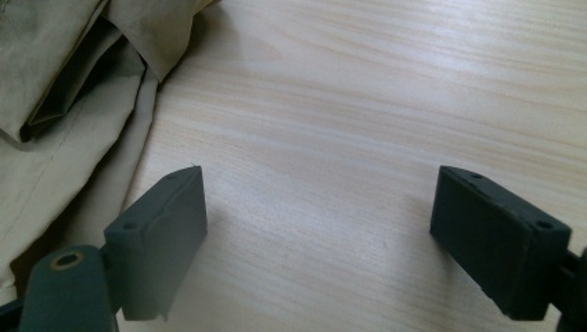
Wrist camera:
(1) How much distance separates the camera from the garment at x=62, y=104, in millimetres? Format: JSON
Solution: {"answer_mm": 124}
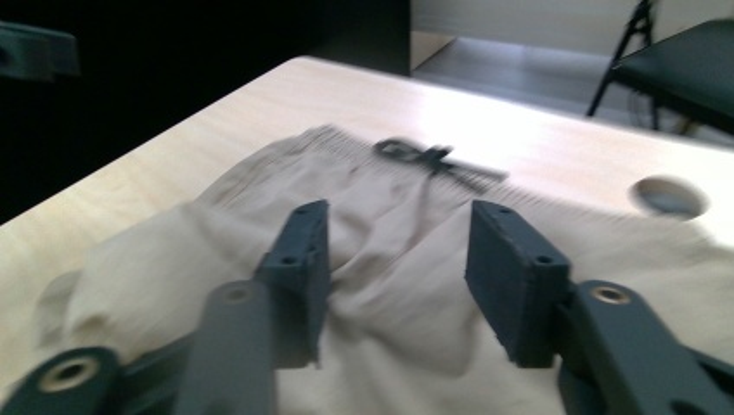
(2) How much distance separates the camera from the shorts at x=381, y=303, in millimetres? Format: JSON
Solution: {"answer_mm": 238}
